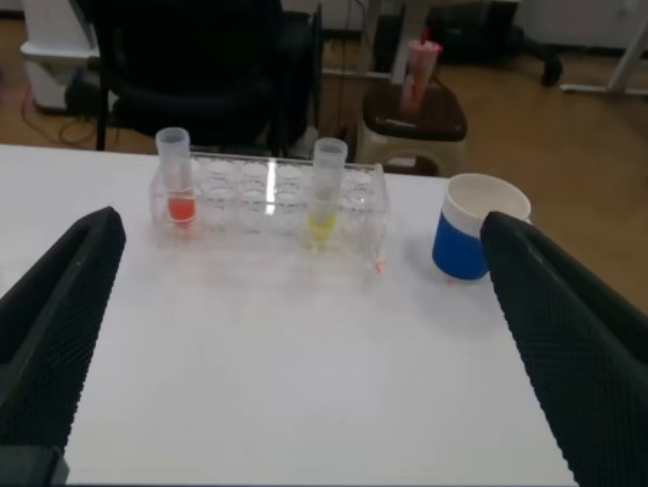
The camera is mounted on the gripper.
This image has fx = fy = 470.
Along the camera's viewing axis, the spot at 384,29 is 2.68m out.
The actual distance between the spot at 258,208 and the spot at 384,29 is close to 2.52m.
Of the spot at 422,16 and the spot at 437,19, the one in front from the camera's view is the spot at 422,16.
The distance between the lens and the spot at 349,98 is 2.48m.
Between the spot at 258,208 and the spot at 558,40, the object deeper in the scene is the spot at 558,40.
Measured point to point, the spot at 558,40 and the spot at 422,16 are 2.14m apart.
